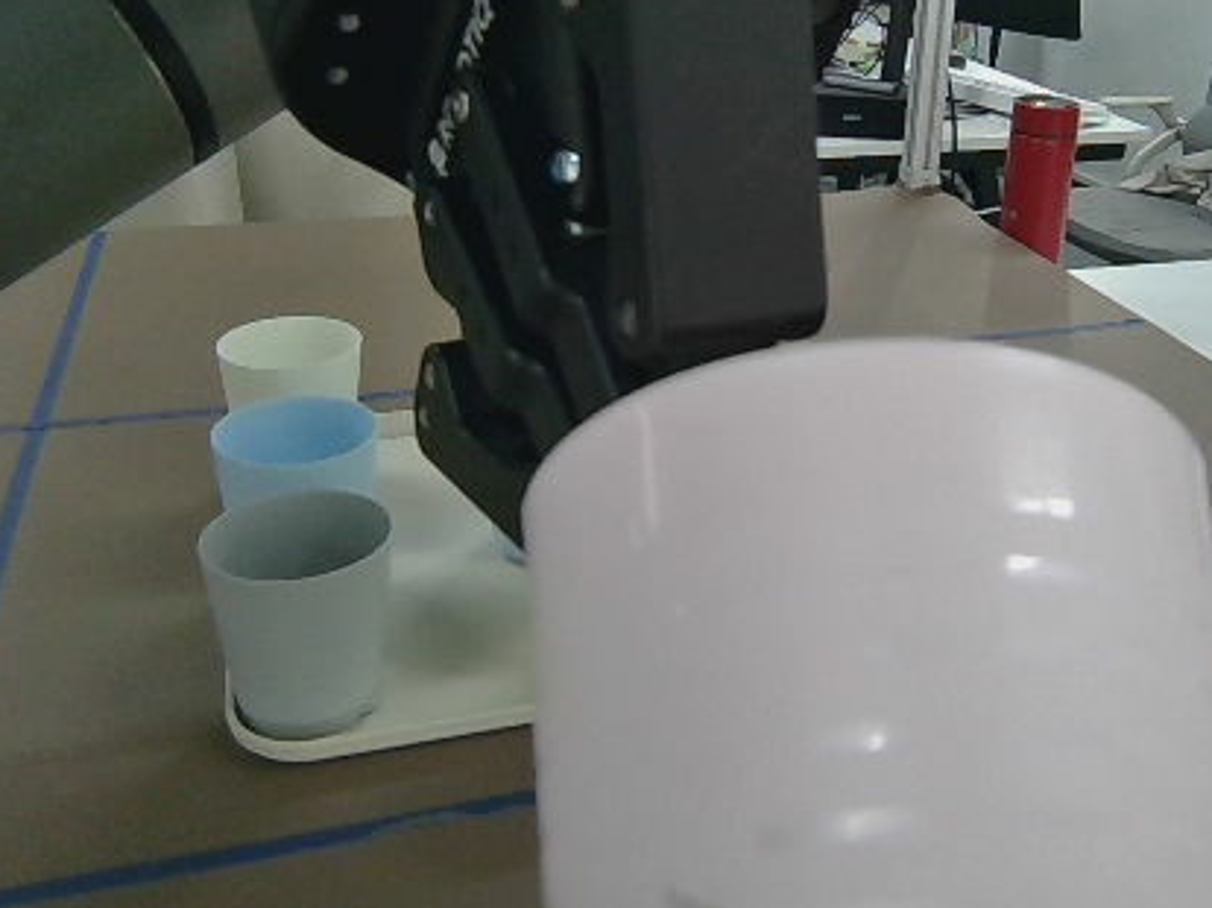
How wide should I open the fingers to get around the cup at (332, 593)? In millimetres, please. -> 66 mm
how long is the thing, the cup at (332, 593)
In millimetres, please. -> 100 mm
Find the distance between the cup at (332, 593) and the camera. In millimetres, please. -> 539 mm
